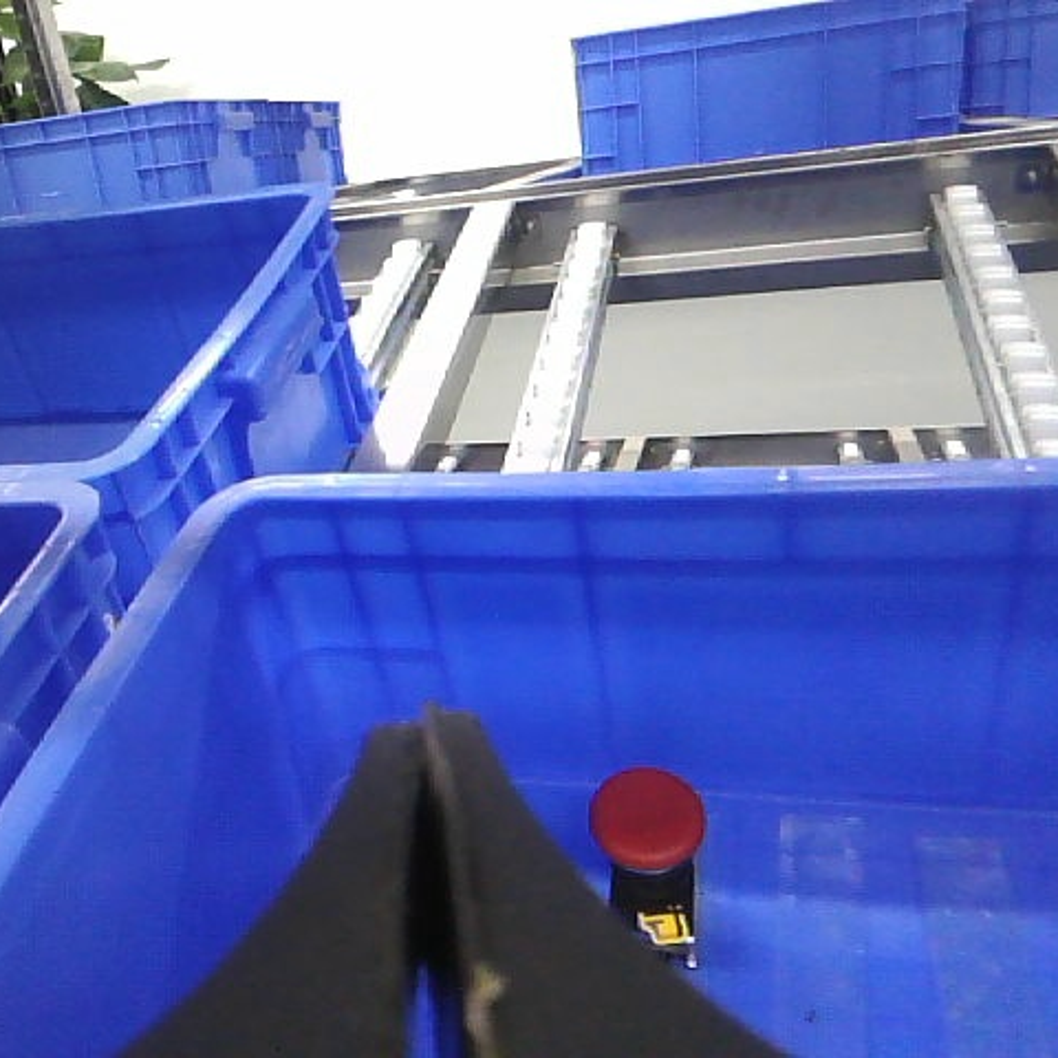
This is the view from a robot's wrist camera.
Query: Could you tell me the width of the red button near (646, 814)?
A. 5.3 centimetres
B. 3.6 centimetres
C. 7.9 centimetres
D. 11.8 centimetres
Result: B. 3.6 centimetres
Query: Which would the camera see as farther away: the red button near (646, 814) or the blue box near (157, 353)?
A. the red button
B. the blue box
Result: B. the blue box
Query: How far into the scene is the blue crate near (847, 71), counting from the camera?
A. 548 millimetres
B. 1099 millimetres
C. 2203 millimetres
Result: B. 1099 millimetres
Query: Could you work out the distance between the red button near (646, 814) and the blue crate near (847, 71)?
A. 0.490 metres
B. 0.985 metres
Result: B. 0.985 metres
